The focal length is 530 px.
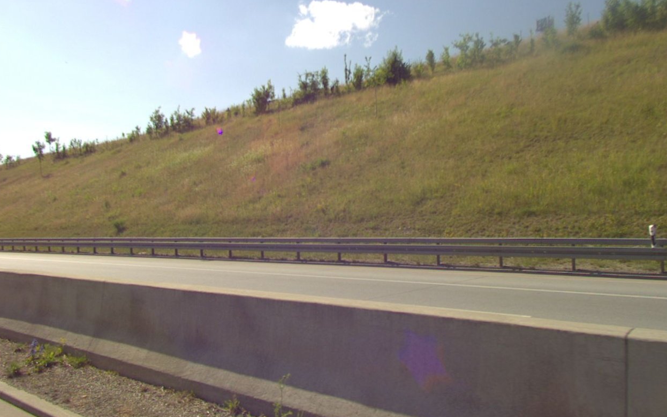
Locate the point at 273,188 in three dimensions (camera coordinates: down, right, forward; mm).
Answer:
(-1184, -3686, 32364)

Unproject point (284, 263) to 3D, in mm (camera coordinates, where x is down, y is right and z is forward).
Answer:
(2117, -1964, 20980)

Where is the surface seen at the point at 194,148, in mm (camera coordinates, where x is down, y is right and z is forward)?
(-6069, -14572, 54811)

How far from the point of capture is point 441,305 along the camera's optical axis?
929 cm

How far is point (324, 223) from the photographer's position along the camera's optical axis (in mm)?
25020

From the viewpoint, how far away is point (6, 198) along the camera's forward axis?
65.3 metres

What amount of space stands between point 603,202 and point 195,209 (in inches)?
905

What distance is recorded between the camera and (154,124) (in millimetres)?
71597

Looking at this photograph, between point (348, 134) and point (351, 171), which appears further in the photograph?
point (348, 134)

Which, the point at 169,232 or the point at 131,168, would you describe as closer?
the point at 169,232

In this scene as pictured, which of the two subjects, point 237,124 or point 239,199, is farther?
point 237,124

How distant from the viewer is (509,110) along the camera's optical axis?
3149 centimetres

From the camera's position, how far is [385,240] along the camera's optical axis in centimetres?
2162

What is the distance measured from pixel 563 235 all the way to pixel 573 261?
208cm

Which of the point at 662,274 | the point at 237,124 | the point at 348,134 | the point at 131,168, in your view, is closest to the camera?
the point at 662,274

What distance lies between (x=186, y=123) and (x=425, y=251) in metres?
54.3

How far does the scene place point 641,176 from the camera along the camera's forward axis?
63.6ft

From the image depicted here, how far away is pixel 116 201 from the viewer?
42.7 metres

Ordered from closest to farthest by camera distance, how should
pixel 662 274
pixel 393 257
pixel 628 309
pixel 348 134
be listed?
pixel 628 309 → pixel 662 274 → pixel 393 257 → pixel 348 134

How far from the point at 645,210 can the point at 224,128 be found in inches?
1890

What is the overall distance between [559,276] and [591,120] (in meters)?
14.1

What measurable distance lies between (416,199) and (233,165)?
2102cm

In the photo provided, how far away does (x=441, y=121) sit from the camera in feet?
110
